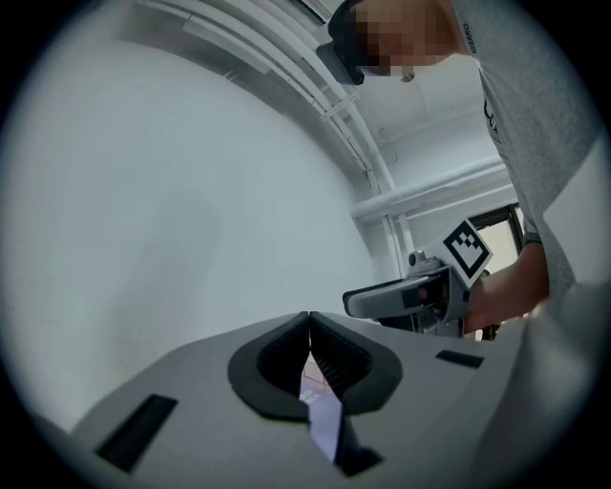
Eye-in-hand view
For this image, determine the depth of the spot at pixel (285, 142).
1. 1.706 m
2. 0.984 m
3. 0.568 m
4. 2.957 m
2
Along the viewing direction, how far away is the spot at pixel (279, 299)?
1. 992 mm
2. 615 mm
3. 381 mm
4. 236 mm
2
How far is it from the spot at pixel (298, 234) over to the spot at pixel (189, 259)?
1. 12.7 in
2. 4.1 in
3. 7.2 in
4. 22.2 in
4
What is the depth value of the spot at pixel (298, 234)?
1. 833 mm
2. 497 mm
1
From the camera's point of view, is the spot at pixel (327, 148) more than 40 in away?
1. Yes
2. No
1
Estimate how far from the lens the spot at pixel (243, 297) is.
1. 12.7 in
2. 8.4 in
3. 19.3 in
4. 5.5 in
3
